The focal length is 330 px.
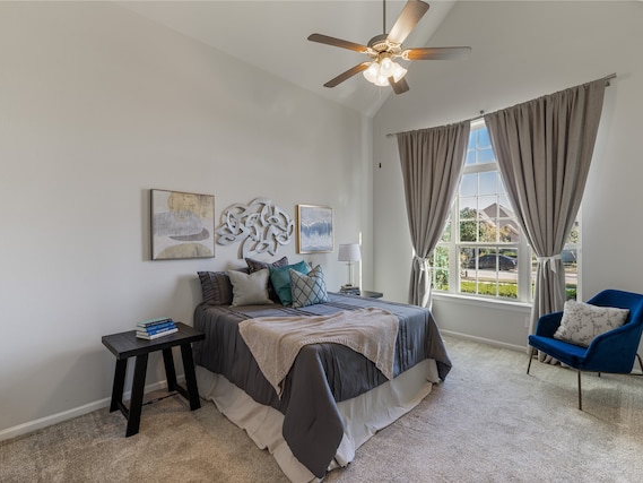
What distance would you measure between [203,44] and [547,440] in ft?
14.2

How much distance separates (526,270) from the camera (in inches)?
145

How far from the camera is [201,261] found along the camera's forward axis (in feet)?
10.7

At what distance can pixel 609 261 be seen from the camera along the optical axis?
3.02m

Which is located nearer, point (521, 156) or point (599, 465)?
point (599, 465)

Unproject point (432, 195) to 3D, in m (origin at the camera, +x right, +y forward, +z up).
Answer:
(1.47, 4.25, 0.61)

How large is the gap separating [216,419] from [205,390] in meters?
0.44

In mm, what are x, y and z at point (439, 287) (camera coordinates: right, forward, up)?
(1639, 4460, -644)

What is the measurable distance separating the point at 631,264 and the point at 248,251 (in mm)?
3764

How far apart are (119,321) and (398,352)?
2.28 metres

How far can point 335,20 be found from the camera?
11.6ft

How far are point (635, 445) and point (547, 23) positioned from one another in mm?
3918

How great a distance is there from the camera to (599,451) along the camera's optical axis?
192 centimetres

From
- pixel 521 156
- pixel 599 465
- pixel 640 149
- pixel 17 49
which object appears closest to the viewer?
pixel 599 465

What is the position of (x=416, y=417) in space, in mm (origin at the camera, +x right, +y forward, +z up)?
(702, 2369, -1296)

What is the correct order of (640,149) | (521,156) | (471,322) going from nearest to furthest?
(640,149)
(521,156)
(471,322)

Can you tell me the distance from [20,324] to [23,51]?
1884 mm

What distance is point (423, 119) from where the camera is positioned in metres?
4.42

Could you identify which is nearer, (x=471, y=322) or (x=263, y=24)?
(x=263, y=24)

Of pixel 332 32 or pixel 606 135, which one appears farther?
pixel 332 32

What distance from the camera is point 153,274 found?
9.70ft

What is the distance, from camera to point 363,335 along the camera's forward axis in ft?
7.38

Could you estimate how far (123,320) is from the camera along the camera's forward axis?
2.80m
